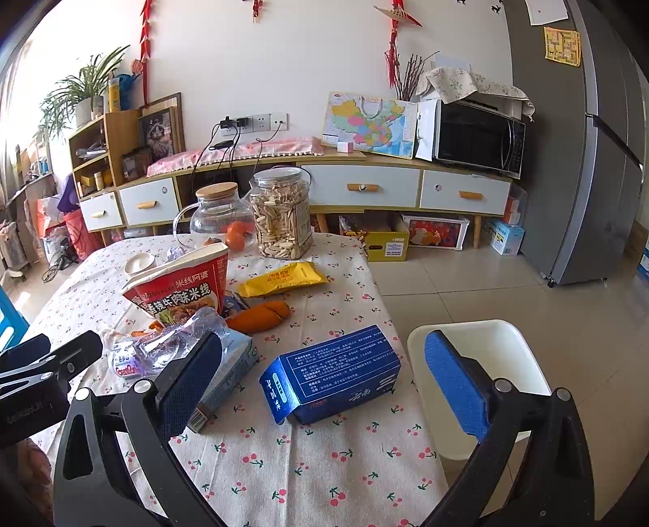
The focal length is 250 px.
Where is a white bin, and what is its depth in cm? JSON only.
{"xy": [494, 343], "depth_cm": 36.8}
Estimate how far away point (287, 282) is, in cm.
37.2
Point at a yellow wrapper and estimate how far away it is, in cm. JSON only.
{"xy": [294, 275], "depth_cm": 38.4}
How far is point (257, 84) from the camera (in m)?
0.928
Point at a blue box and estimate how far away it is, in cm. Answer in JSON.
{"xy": [314, 383], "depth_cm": 19.5}
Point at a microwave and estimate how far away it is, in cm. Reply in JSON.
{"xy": [460, 132], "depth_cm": 75.6}
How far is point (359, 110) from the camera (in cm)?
96.9
